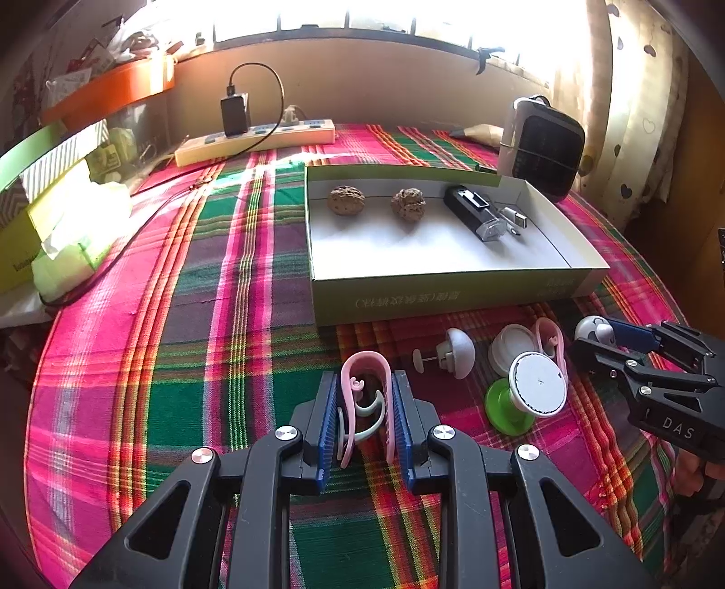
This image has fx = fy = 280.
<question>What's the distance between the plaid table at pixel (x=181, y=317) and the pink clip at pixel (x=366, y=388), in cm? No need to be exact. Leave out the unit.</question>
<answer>13</answer>
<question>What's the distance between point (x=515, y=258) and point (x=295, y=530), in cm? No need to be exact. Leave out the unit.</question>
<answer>24</answer>
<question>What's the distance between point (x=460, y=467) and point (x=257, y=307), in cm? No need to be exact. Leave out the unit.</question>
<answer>14</answer>
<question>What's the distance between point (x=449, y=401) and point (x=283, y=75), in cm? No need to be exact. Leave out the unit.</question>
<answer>62</answer>
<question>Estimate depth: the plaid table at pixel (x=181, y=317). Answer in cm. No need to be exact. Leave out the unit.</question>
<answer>15</answer>
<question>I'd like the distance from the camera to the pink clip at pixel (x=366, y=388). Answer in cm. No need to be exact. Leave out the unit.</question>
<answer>12</answer>
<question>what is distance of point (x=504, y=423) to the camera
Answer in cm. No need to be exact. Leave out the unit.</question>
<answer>12</answer>
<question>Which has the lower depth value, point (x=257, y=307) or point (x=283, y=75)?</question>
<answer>point (x=257, y=307)</answer>
